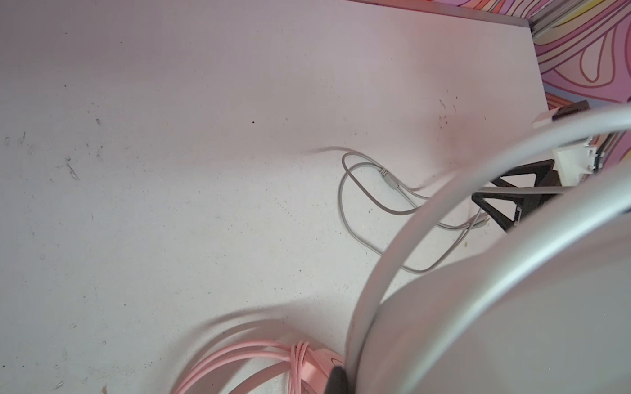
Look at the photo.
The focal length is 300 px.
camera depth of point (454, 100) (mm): 513
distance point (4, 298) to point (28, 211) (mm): 73
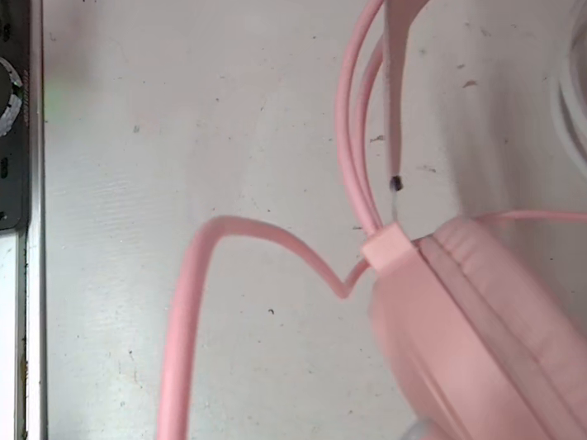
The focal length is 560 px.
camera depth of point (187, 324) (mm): 100
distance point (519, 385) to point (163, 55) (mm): 321
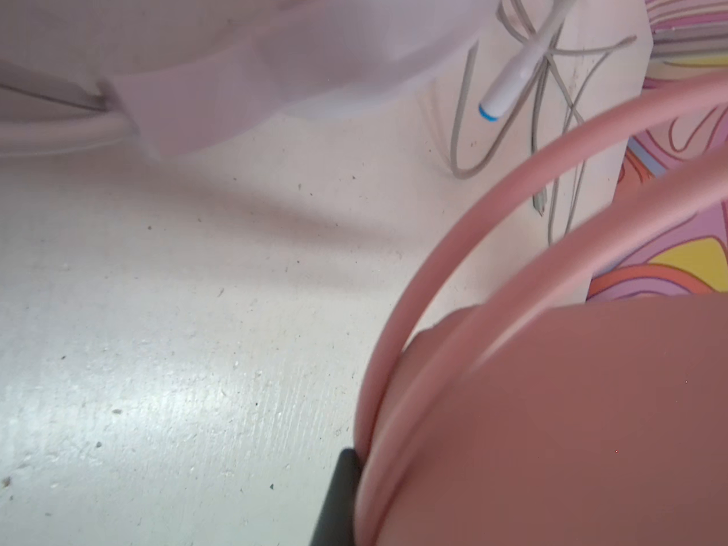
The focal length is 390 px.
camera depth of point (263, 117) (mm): 102
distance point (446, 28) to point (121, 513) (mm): 204
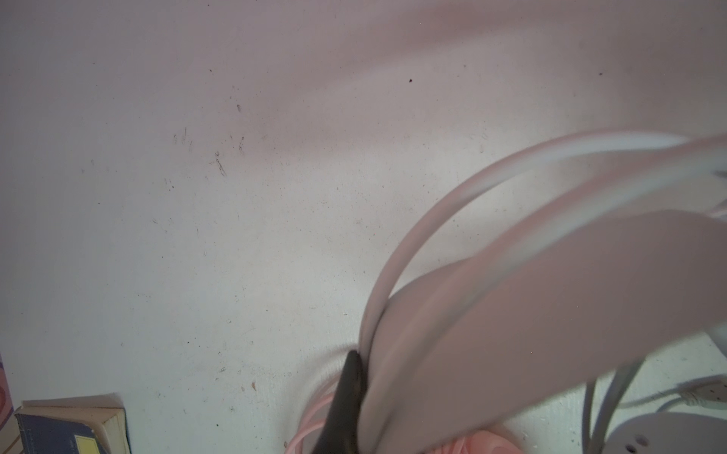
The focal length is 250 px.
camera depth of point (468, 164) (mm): 206
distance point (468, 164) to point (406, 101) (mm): 70
